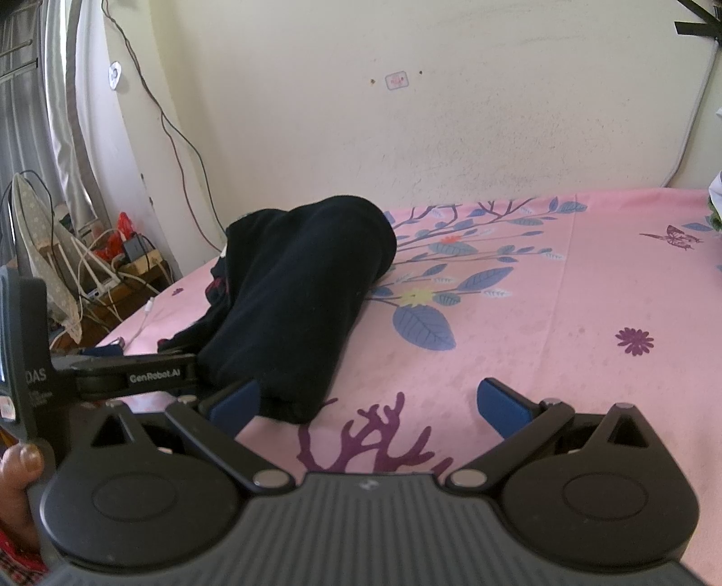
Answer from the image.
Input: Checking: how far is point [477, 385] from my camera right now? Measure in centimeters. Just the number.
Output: 17.4
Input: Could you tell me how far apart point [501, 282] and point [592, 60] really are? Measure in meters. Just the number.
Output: 0.331
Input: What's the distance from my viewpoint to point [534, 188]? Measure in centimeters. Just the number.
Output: 40.4
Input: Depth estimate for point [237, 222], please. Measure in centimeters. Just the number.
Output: 32.7
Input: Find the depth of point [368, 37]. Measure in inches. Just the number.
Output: 15.3
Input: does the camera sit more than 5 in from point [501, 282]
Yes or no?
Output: yes
